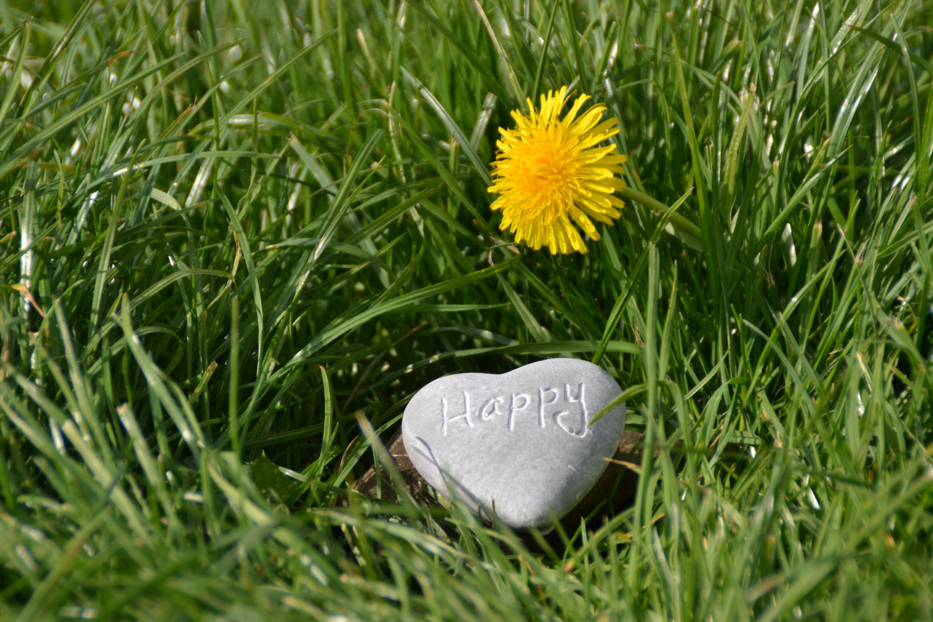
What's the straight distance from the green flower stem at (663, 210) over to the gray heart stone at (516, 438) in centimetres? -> 7 centimetres
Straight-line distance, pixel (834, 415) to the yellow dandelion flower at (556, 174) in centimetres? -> 8 centimetres
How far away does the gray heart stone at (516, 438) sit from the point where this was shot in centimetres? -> 22 centimetres
